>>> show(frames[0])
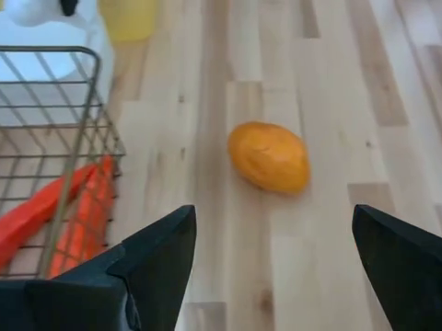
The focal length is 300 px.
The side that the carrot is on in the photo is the left.
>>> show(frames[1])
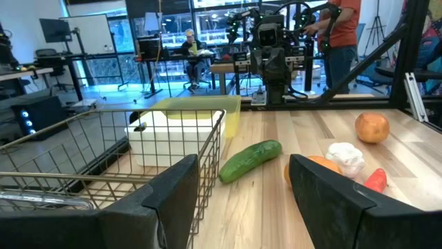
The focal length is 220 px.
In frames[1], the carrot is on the right.
